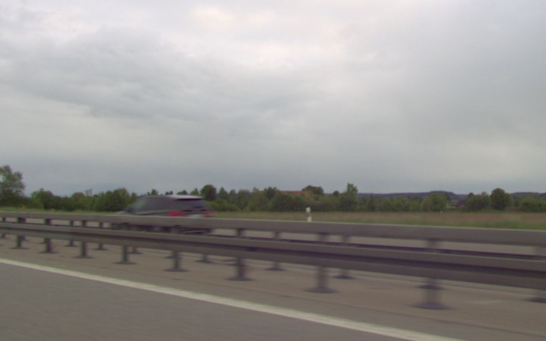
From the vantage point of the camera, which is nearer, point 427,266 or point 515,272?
point 515,272

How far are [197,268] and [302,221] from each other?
4076 mm

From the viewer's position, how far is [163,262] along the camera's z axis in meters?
14.3

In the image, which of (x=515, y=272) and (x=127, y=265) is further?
(x=127, y=265)

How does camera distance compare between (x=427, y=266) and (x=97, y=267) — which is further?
(x=97, y=267)

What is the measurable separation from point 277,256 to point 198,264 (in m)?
4.96

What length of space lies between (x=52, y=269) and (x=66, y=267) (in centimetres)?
43

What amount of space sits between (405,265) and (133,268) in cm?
655

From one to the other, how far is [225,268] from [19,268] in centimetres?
404

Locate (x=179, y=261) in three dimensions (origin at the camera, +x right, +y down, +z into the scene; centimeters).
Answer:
(-222, 216, 1460)

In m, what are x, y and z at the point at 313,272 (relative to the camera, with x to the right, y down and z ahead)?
(0.89, 2.12, 12.51)

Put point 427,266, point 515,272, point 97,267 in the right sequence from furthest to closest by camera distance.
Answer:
point 97,267 > point 427,266 > point 515,272

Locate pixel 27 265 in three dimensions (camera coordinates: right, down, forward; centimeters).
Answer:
(-505, 194, 1285)

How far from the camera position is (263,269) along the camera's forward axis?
41.9 feet

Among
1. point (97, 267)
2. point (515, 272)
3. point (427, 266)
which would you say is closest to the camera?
point (515, 272)

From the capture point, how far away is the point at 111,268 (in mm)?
12169

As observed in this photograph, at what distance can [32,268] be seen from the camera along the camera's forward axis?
40.4 feet

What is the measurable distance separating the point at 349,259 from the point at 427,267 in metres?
1.32

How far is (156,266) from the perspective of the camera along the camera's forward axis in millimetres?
12494

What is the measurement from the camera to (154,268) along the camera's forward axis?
12.3m

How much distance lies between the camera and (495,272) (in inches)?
256

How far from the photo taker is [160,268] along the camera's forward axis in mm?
12321

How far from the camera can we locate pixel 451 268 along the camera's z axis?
275 inches
